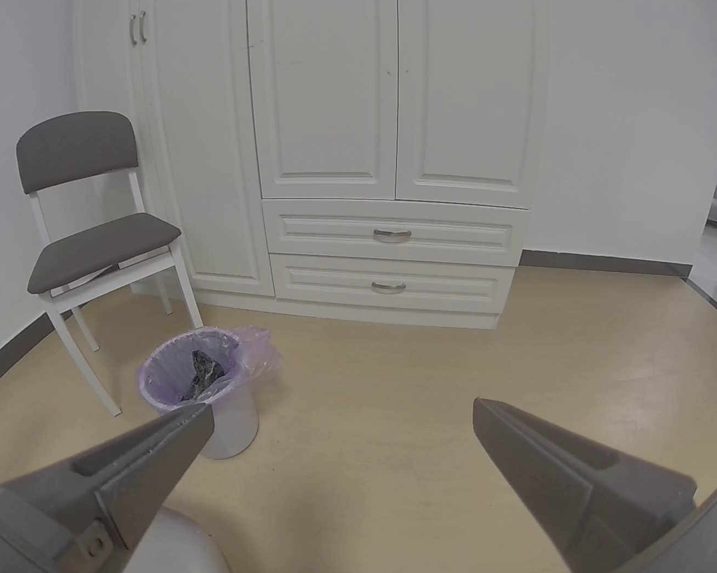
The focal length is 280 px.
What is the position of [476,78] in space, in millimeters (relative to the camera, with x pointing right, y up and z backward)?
(305, 509, -575)

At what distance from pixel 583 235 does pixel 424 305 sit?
42.32 inches

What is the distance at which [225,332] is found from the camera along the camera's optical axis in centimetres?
59.2

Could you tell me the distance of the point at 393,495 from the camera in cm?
52.1

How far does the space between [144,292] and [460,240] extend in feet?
4.413

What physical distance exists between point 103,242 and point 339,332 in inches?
30.14

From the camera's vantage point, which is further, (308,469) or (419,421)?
(419,421)

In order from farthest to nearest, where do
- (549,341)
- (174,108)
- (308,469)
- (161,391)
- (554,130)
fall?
(554,130) > (549,341) > (174,108) > (308,469) > (161,391)

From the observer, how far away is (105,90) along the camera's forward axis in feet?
2.046

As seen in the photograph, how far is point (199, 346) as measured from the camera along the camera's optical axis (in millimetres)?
591

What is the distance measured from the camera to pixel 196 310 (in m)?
0.739

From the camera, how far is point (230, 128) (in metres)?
0.697

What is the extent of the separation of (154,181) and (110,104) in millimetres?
346

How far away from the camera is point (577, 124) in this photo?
0.996 m

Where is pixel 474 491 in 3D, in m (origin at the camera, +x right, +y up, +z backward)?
(0.255, -0.442, -0.517)

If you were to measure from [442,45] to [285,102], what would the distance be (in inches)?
17.04

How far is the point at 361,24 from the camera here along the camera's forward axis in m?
0.531

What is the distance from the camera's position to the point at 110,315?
0.965 m

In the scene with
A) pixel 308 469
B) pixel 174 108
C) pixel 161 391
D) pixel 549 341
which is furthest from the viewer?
pixel 549 341

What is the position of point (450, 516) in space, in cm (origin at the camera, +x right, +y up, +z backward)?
(19.3, -46.8, -47.7)

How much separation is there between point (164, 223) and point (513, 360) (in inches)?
44.10

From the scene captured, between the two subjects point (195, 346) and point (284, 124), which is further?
point (284, 124)

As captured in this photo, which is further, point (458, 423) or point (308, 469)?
point (458, 423)
